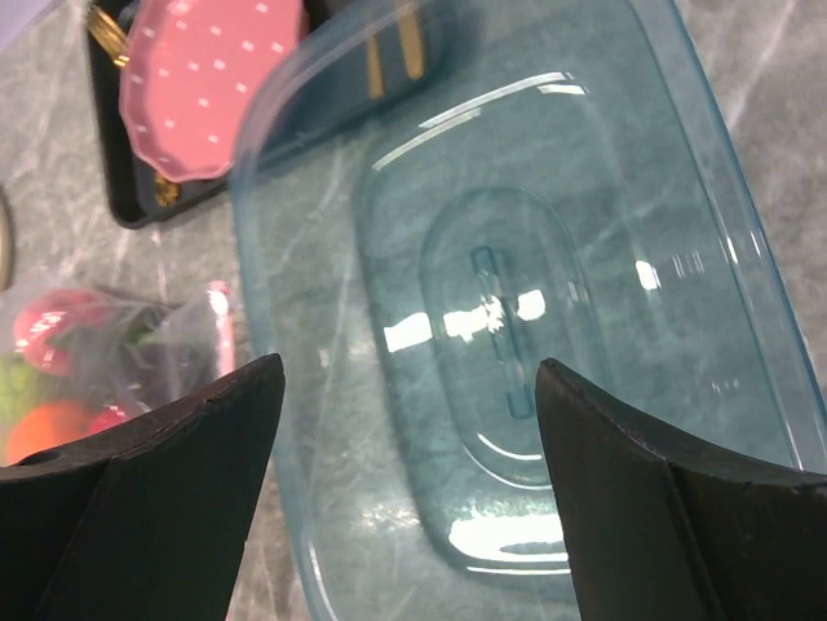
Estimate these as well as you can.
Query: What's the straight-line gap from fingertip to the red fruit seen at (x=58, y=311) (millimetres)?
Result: 401 mm
